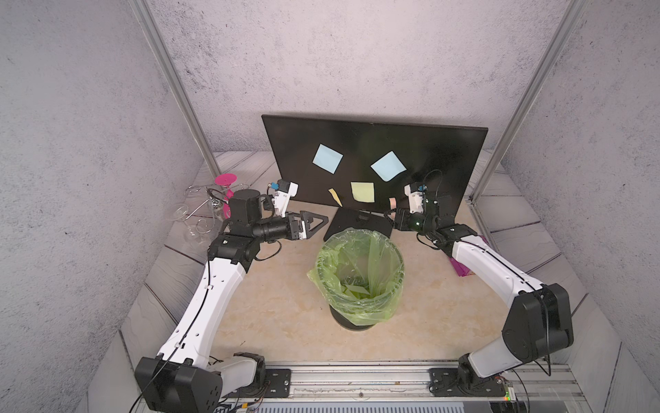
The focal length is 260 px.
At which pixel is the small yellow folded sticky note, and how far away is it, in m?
(333, 193), 0.920 m
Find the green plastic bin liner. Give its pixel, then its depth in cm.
(360, 273), 87.5 cm
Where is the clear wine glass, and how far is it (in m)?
(203, 225), 0.779 m
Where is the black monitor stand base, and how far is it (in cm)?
(346, 218), 114.1 cm
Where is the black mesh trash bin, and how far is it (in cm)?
(352, 327), 85.0 cm
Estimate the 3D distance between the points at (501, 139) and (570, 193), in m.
0.356
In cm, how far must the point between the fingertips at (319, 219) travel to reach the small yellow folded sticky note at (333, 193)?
25.0
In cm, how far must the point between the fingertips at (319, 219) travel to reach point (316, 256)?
11.1
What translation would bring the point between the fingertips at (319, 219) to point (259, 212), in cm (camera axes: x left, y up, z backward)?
12.6, 1.5, 11.3
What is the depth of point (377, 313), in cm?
66.0
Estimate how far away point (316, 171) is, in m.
0.834
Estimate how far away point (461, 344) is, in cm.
81.7
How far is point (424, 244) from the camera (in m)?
0.745
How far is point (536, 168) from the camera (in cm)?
88.7
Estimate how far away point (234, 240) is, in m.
0.523
